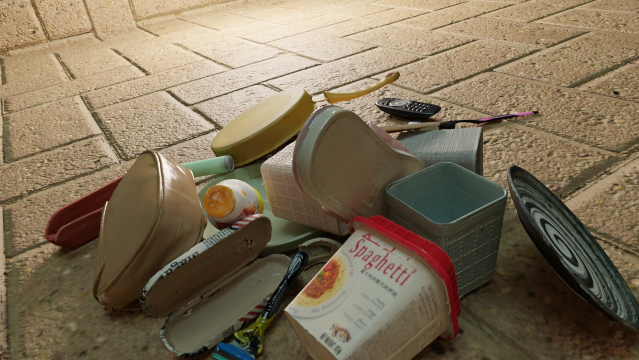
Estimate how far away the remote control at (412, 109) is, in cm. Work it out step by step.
Edges: (375, 103), (438, 112)
Real size across the view ≈ 12.1 cm
Size in pixels = √((438 − 375)² + (112 − 103)²) = 64 px
Focal length ≈ 460 px
Depth = focal length × real size / size in pixels = 460 × 12.1 / 64 = 87.0 cm
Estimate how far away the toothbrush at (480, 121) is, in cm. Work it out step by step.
Edges: (438, 125), (537, 113)
Real size across the view ≈ 17.7 cm
Size in pixels = √((537 − 438)² + (125 − 113)²) = 100 px
Depth = focal length × real size / size in pixels = 460 × 17.7 / 100 = 81.4 cm
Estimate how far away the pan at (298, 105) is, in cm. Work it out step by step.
Edges: (234, 166), (395, 72)
Real size across the view ≈ 32.6 cm
Size in pixels = √((395 − 234)² + (166 − 72)²) = 186 px
Depth = focal length × real size / size in pixels = 460 × 32.6 / 186 = 80.6 cm
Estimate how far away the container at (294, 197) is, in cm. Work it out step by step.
Edges: (285, 146), (342, 236)
Real size across the view ≈ 13.2 cm
Size in pixels = √((342 − 285)² + (236 − 146)²) = 107 px
Depth = focal length × real size / size in pixels = 460 × 13.2 / 107 = 56.7 cm
